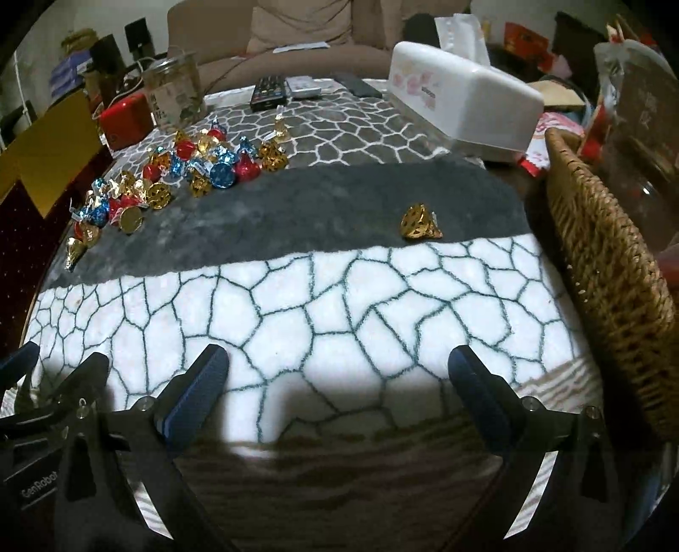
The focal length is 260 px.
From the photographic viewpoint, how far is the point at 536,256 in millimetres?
142

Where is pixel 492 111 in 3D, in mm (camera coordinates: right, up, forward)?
(133, 139, 163)

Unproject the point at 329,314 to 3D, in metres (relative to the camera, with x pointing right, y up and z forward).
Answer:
(-0.004, -0.019, 0.121)

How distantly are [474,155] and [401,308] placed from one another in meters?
0.178

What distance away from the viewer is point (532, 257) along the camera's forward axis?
0.142 meters

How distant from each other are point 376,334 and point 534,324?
0.304 ft

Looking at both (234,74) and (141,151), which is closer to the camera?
(141,151)

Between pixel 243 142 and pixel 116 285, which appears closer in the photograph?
pixel 116 285

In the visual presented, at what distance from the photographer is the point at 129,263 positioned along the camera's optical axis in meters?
0.140

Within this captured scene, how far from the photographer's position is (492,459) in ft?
0.252

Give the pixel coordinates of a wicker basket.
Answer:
(607,275)

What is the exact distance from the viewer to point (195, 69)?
0.237 meters

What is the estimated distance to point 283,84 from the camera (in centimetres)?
31.5

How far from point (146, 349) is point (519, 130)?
0.336 metres

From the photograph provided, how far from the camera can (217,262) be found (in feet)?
0.458

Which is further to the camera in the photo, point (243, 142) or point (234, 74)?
point (234, 74)

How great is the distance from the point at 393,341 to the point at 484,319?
51 mm

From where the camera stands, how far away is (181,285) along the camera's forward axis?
0.130 metres
